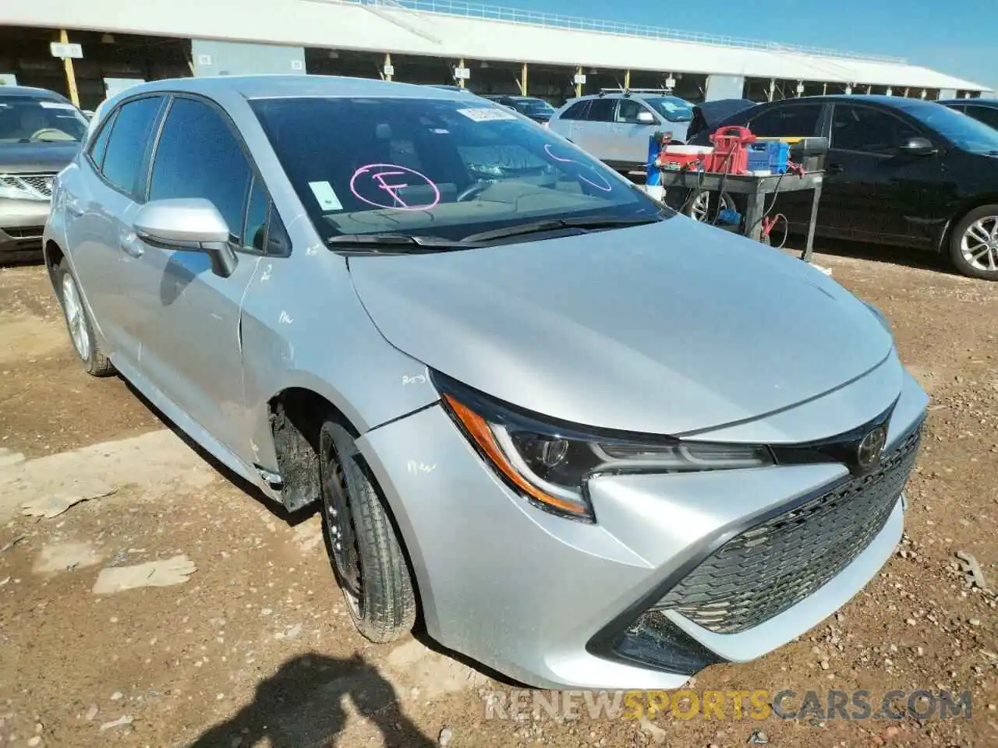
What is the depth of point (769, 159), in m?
5.668
